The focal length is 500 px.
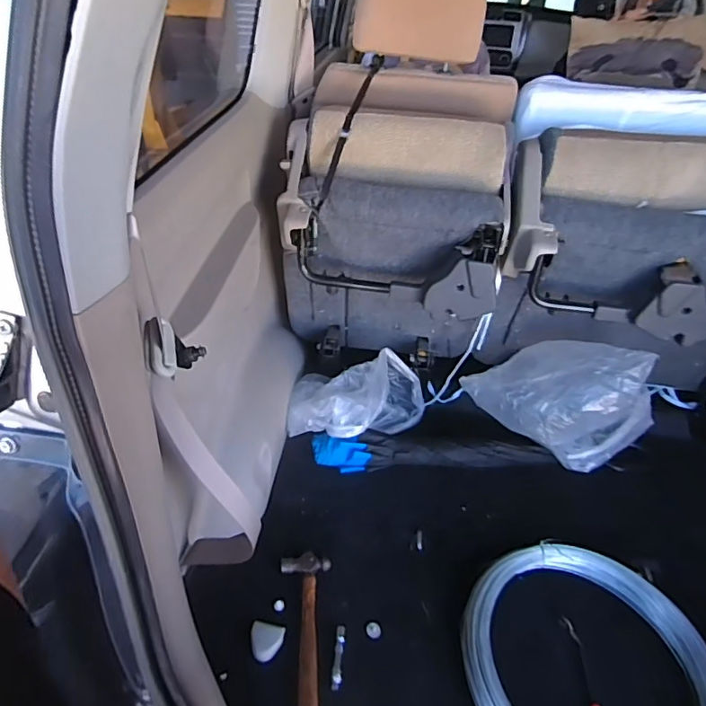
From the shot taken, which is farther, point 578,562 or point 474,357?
point 474,357

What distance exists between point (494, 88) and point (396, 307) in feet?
1.83

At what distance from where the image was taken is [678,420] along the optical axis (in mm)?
1475

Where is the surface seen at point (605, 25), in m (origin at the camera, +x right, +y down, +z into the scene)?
(0.820, -1.067, 1.607)

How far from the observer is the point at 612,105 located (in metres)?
1.11

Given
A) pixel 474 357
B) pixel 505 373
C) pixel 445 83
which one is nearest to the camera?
pixel 445 83

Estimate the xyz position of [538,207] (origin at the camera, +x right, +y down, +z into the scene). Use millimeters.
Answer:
(369, -292, 1003)

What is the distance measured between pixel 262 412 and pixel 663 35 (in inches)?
64.94

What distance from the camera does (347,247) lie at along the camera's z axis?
1.10 metres

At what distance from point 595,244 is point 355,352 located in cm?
62.3

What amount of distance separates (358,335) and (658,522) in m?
0.79

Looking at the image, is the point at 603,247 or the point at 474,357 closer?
the point at 603,247

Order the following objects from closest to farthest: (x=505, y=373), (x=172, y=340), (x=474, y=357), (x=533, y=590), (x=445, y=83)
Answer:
(x=172, y=340) < (x=533, y=590) < (x=445, y=83) < (x=505, y=373) < (x=474, y=357)

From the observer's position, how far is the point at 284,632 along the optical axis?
0.94 meters

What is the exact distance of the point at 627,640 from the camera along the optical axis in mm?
981

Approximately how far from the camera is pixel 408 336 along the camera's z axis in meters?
1.37

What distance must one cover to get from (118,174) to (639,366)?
1.07 m

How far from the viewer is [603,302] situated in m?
1.09

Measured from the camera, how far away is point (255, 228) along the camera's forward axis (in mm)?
1008

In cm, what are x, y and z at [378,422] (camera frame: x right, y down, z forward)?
(6.0, 16.5, 123.5)

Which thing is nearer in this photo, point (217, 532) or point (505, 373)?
point (217, 532)

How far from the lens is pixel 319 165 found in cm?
107.5

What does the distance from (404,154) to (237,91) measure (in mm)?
401
